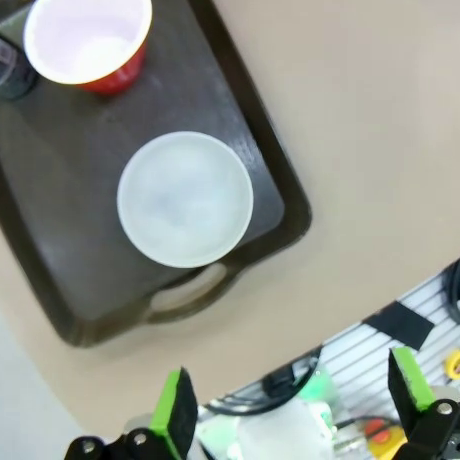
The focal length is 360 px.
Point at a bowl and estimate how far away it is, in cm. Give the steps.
Pixel: (184, 199)
Edge pixels: (185, 131), (185, 268)
Span in pixels = 268 - 131 = 137 px
Physical span ~ 11.4 cm
Depth = focal length * physical span / span in pixels = 360 * 11.4 / 137 = 30.0 cm
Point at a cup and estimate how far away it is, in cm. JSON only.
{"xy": [89, 32], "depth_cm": 21.2}
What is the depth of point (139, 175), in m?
0.288
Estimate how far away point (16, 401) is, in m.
0.333
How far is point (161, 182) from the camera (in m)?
0.303
